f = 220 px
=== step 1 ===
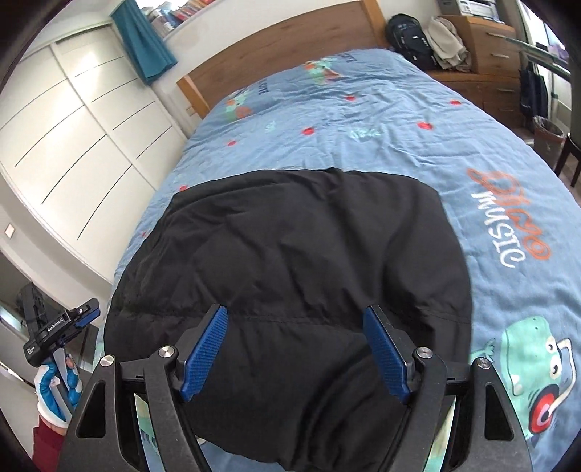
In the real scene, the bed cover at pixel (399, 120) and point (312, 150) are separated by 26.0 centimeters, point to point.
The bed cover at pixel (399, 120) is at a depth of 48.0 centimeters.
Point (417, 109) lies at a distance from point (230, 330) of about 70.7 centimeters.
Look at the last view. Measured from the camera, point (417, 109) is 49.4 centimeters away.
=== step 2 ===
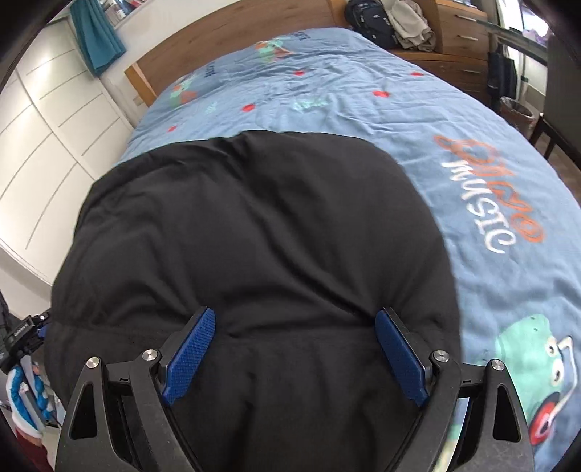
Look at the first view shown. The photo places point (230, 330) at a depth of 17.0 centimeters.
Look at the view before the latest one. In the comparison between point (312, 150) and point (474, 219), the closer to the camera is point (474, 219).
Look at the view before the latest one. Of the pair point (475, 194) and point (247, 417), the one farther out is point (475, 194).
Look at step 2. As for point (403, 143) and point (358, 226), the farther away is point (403, 143).
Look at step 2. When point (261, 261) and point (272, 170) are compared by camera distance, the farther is point (272, 170).
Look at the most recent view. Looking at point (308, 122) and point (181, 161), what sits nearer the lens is point (181, 161).
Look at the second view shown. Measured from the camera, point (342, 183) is 13.0 centimeters away.
